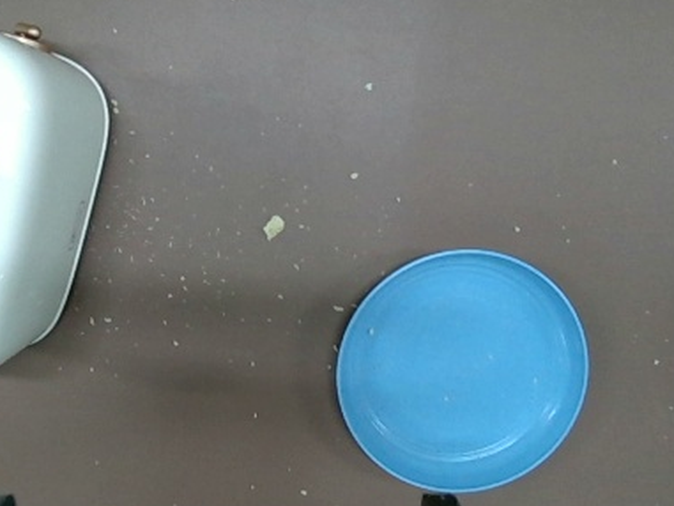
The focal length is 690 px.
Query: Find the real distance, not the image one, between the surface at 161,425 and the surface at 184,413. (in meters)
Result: I'd say 0.022 meters.
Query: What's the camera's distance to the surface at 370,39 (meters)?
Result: Its depth is about 0.530 meters.
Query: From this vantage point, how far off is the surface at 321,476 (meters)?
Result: That's 0.575 meters.
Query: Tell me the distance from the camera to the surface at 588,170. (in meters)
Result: Roughly 0.559 meters.
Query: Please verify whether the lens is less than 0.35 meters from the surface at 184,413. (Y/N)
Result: N
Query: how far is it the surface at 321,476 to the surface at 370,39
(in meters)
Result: approx 0.356 meters
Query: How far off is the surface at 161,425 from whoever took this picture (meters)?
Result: The camera is 0.556 meters from the surface at 161,425.
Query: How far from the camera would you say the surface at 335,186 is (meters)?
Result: 0.542 meters from the camera.
